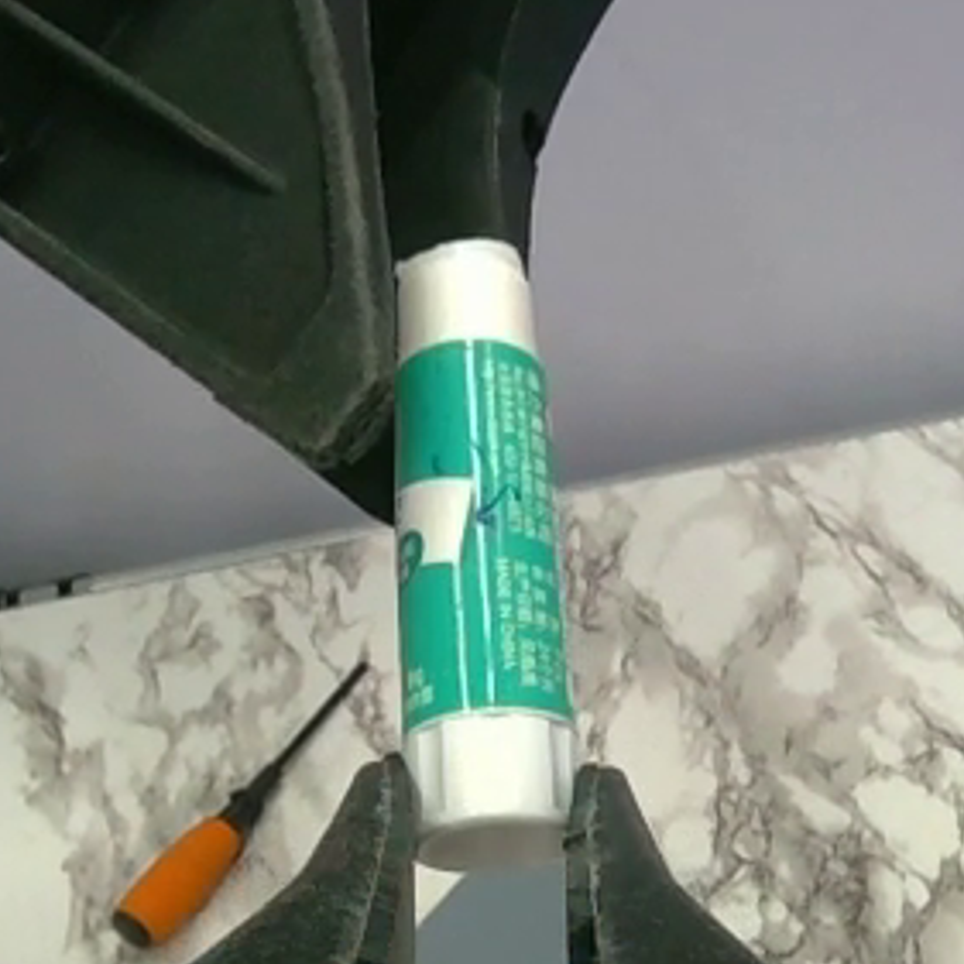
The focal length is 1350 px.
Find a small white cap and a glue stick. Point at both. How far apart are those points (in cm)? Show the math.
Small white cap: pixel (495, 773), depth: about 13.5 cm
Glue stick: pixel (485, 698), depth: about 13.8 cm
Gap across the image: about 0.7 cm
Depth gap = 13.8 - 13.5 = 0.3 cm
Distance = sqrt(gap across the image^2 + depth gap^2) = sqrt(0.7^2 + 0.3^2) = 0.8 cm
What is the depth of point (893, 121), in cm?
73.2
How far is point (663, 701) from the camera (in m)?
0.679
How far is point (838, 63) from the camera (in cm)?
69.8
